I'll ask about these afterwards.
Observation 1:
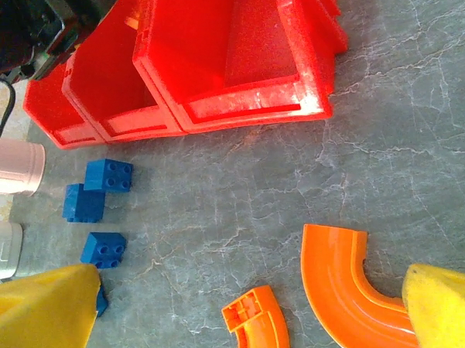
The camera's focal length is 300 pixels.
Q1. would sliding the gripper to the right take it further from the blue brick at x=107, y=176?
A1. yes

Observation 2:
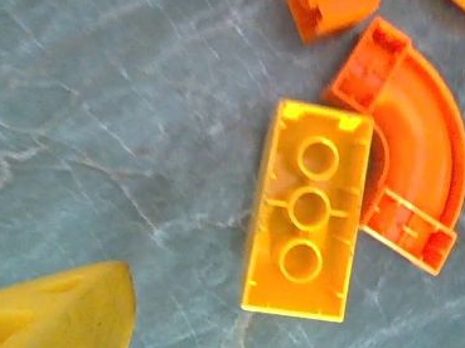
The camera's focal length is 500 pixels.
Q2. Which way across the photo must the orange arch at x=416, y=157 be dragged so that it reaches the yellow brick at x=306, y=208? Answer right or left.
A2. left

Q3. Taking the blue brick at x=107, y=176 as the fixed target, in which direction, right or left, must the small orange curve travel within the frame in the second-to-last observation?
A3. left

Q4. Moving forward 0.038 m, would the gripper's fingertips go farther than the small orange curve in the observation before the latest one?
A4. no

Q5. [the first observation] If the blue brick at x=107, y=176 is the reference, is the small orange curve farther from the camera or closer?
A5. closer

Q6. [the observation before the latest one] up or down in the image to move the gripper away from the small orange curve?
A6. up

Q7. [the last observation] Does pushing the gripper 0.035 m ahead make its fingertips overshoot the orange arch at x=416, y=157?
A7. no

